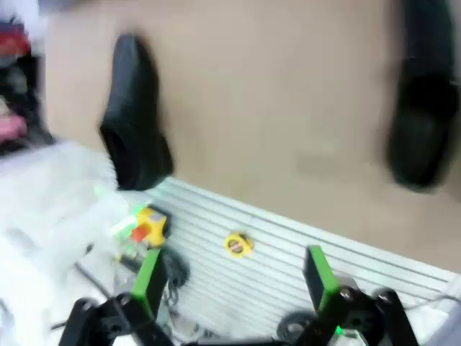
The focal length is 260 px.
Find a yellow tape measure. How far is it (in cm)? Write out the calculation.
Position in the image: (238, 243)
Edges: (230, 235), (246, 254)
Apparent size = √((246 − 230)² + (254 − 235)²) = 25 px
True size ≈ 5.7 cm
Depth = focal length × true size ÷ apparent size = 260 × 5.7 ÷ 25 = 59.3 cm
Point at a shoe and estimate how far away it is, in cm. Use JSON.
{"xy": [135, 142], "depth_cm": 34.7}
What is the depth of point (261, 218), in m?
0.553
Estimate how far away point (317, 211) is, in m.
0.342
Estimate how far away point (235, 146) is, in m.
0.367
